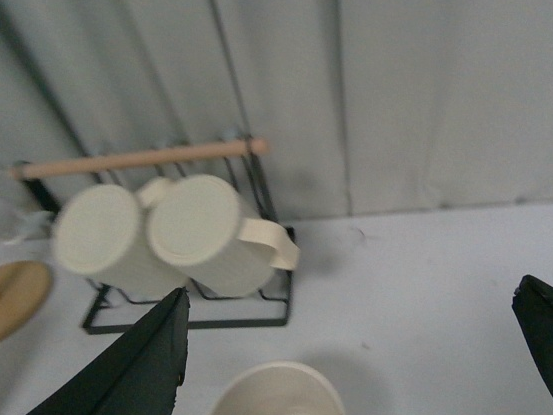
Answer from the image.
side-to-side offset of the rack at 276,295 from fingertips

Maybe 37 mm left.

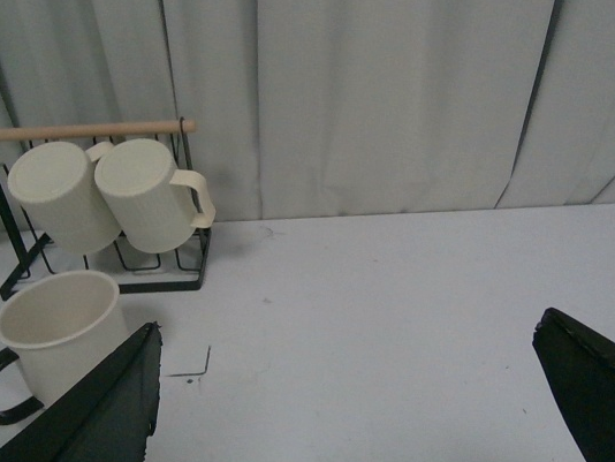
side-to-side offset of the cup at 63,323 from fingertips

Maybe 220 mm left.

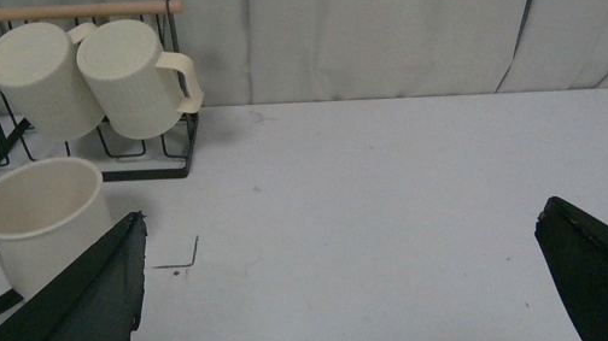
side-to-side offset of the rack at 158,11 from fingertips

Maybe 138 mm left.

